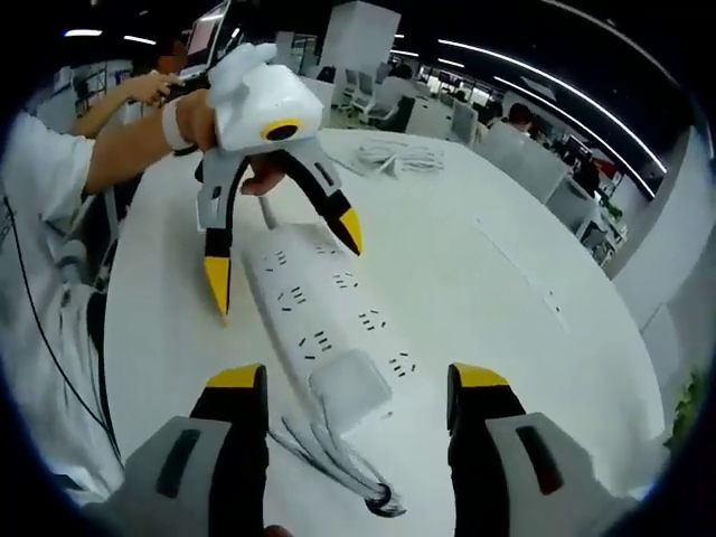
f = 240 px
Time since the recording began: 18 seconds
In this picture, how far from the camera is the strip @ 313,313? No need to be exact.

183 millimetres

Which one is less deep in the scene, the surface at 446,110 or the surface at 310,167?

the surface at 310,167

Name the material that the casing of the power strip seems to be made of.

White plastic

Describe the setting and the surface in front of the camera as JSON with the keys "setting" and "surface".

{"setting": "office", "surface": "white table"}

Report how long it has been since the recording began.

It has been 18 seconds since the recording began.

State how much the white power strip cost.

The photo doesn't show what the power strip cost, so I can't tell.

